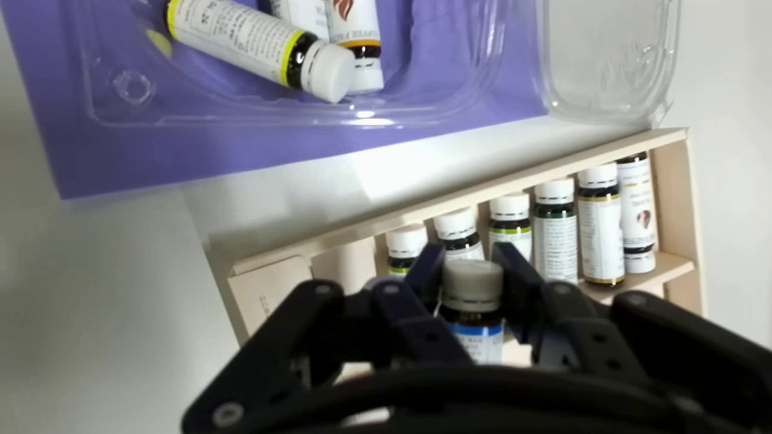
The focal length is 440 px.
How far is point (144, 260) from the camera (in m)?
0.211
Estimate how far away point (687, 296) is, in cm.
30.1
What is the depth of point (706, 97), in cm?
31.8
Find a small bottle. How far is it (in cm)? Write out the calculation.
Position in the image: (556, 266)
Opposite edges: (534, 231), (576, 231)
Span in the image = 576 - 534 = 42 px
Real span ~ 2.4 cm
Distance from the camera = focal length * real span / span in the image = 440 * 2.4 / 42 = 25.1 cm
